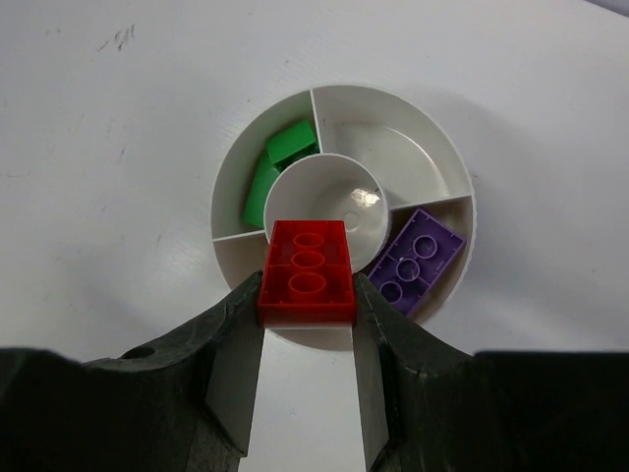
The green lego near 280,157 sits 24.1 centimetres from the camera.
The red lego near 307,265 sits 14.8 centimetres from the camera.
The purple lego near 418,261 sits 21.6 centimetres from the camera.
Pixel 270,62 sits 31.7 centimetres from the camera.
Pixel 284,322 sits 12.3 centimetres from the camera.
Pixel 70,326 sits 36.1 centimetres from the camera.
